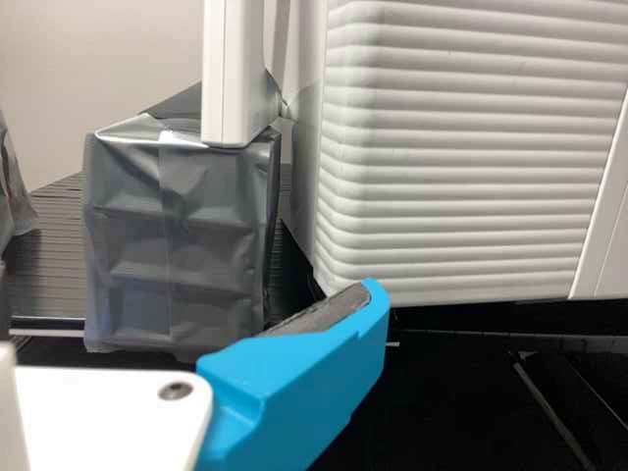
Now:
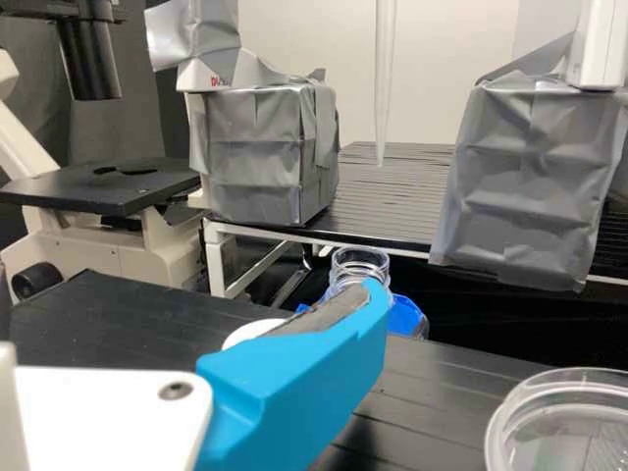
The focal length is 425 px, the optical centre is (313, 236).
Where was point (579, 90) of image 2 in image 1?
[207, 146]
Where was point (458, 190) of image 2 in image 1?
[99, 263]
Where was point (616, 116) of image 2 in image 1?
[252, 176]
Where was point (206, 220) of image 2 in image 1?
out of view
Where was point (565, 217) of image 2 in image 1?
[226, 288]
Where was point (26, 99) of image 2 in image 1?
out of view
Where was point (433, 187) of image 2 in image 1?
hidden
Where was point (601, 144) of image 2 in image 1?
[242, 207]
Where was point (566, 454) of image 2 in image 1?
out of view
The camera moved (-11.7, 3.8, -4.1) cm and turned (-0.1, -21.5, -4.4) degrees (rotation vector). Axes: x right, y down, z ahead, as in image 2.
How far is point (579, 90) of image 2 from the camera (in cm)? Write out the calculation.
In image 1: (207, 146)
Lens distortion: small
Corrected for the turn = (207, 146) rotated by (0.1, 21.5, 4.4) degrees = (376, 145)
Parallax in x = 376 - 579 = -203 px
Pixels from centre = 376 - 313 = 63 px
Depth = (focal length * move right - pixels from centre * move ahead) / parallax = (425 * (-11.7) - 63 * (-4.1)) / (-203) = (-4972.5 - (-258.3)) / (-203) = -4714.2 / (-203) = 23.2 cm
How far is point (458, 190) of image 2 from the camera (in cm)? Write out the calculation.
In image 1: (99, 263)
Lens distortion: small
Corrected for the turn = (99, 263) rotated by (0.1, 21.5, 4.4) degrees = (273, 250)
Parallax in x = 273 - 458 = -185 px
Pixels from centre = 273 - 313 = -40 px
Depth = (focal length * move right - pixels from centre * move ahead) / parallax = (425 * (-11.7) - (-40) * (-4.1)) / (-185) = (-4972.5 - 164) / (-185) = -5136.5 / (-185) = 27.8 cm
